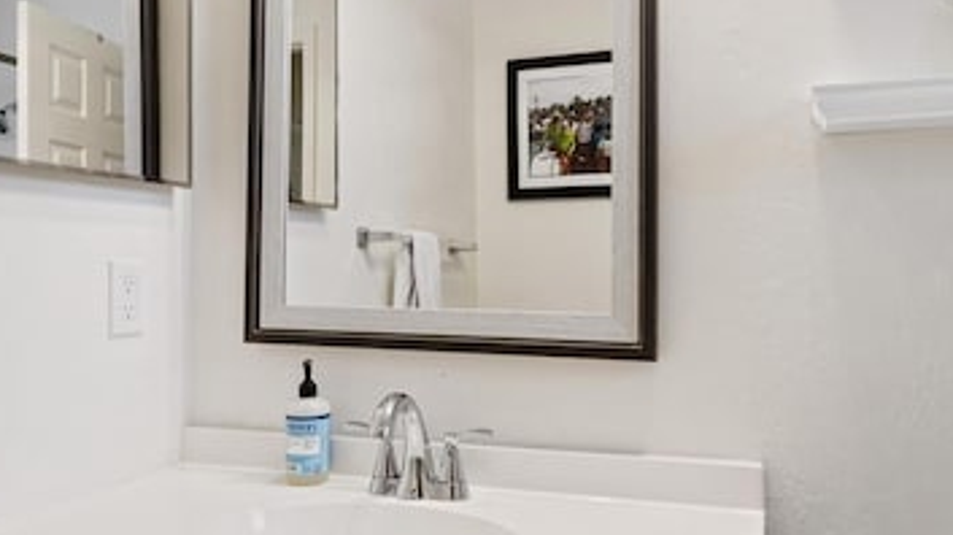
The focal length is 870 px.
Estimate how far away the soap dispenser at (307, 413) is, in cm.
135.1
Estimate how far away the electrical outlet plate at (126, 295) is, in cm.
137.2
